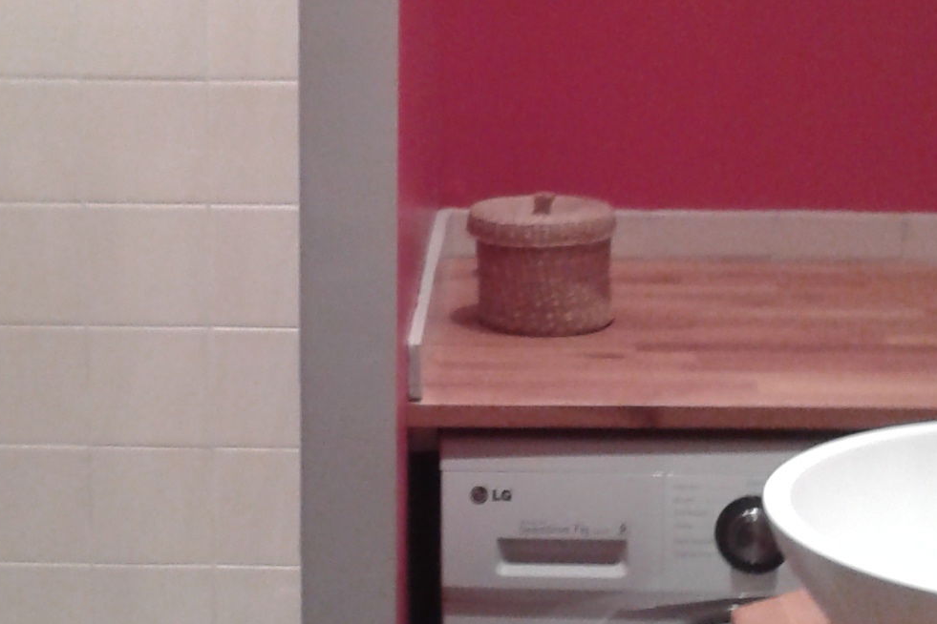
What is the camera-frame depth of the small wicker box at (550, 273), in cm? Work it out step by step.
Edge pixels: (467, 226), (615, 226)
Real size across the line of sight ≈ 16.4 cm
Size in pixels = 615 - 467 = 148 px
Focal length ≈ 2040 px
Distance = focal length * real size / size in pixels = 2040 * 16.4 / 148 = 226.1 cm
